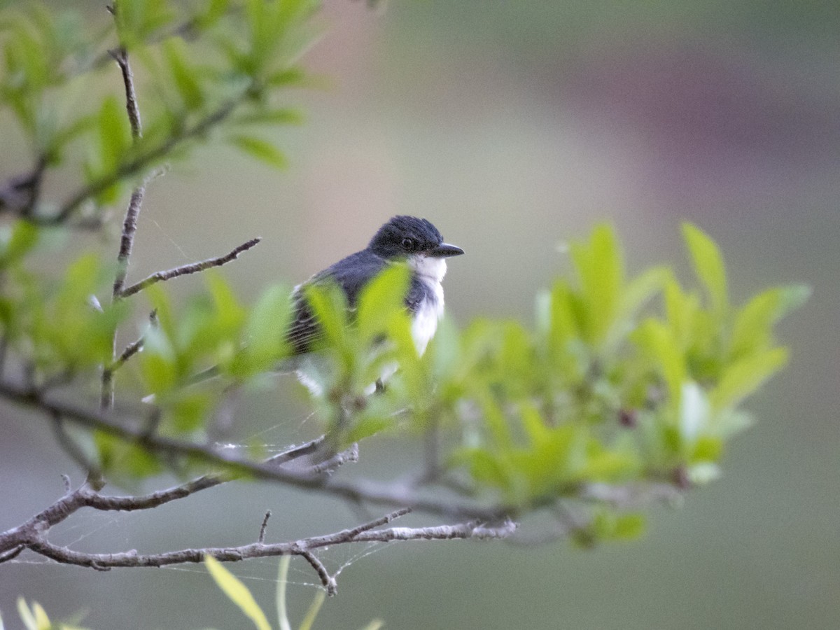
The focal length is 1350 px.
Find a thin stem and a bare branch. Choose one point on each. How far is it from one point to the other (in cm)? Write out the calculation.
Thin stem: at (188, 268), depth ≈ 69.3 cm
Bare branch: at (126, 223), depth ≈ 69.2 cm
Offset across the image ≈ 3.9 cm
Depth offset = 69.3 − 69.2 = 0.1 cm
Straight-line distance = √(offset across the image² + depth offset²) = √(3.9² + 0.1²) = 3.9 cm
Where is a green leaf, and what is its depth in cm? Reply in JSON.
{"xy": [599, 281], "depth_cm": 49.4}
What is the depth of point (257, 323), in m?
0.492
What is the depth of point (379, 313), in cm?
49.5
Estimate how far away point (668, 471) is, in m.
0.492
